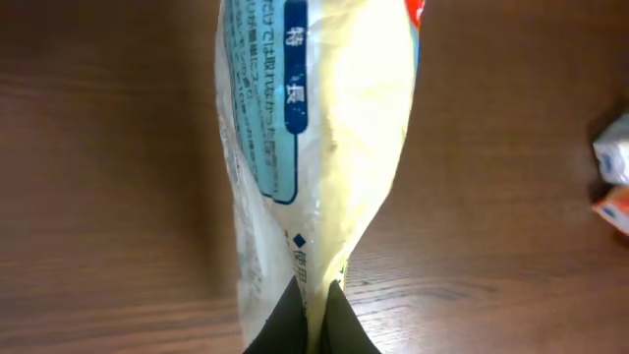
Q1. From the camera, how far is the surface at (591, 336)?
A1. Approximately 35.4 cm

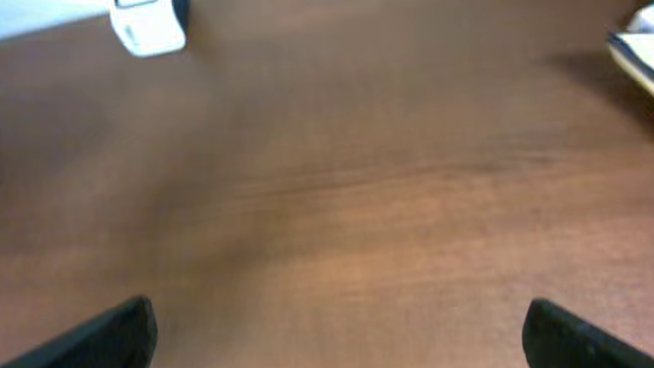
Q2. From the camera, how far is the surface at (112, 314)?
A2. Approximately 8.1 cm

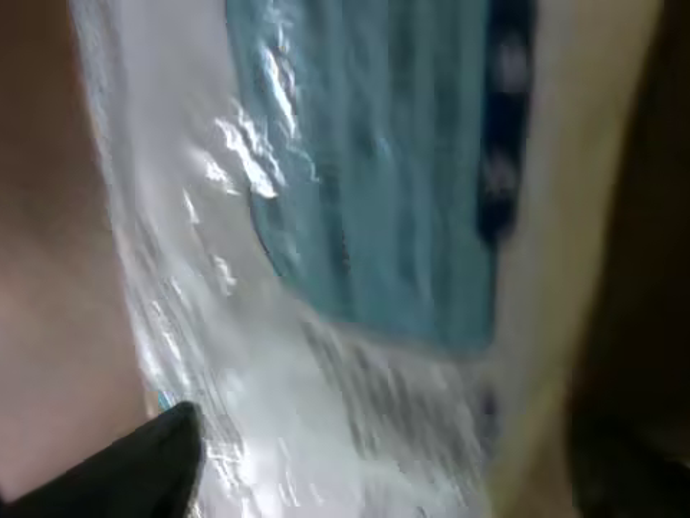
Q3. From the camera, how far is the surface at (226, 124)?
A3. Approximately 12.7 cm

